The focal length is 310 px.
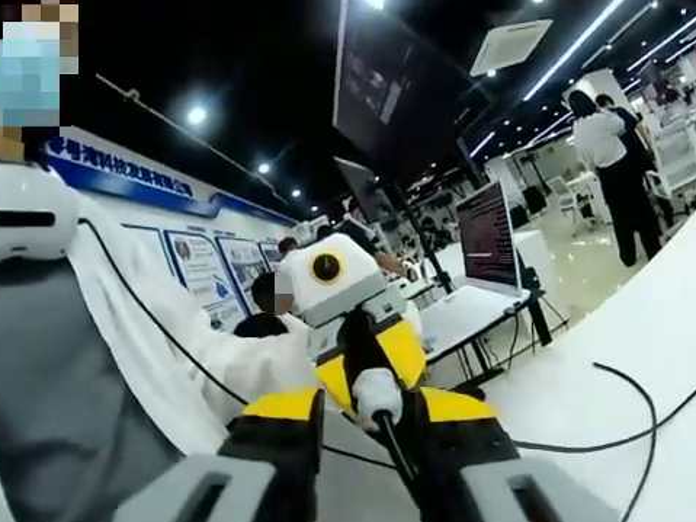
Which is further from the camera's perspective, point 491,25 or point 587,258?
point 587,258

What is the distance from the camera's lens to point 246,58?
2.021 metres

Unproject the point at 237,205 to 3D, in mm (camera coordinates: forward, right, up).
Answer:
(3362, -1291, 632)

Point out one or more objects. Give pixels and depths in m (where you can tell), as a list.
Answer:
- gland [377, 394]: 0.120 m
- black cable [397, 451]

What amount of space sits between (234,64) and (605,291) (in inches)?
141.99

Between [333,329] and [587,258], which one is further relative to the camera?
[587,258]

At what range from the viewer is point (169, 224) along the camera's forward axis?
6.850 ft

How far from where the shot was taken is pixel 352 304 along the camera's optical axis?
0.260 m

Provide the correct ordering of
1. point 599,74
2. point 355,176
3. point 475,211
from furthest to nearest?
point 599,74 > point 355,176 > point 475,211

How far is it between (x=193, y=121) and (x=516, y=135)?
5.405 metres

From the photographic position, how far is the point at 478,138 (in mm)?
5212

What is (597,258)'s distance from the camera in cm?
248.3

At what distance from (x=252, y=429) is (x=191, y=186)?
10.304 feet

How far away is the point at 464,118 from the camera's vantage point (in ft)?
1.603

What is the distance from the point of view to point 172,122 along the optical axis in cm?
221.9

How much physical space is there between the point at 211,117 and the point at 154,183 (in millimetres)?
882

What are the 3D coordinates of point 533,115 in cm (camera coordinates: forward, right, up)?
(468.2, 358.4, 285.8)

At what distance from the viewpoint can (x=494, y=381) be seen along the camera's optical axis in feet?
1.856
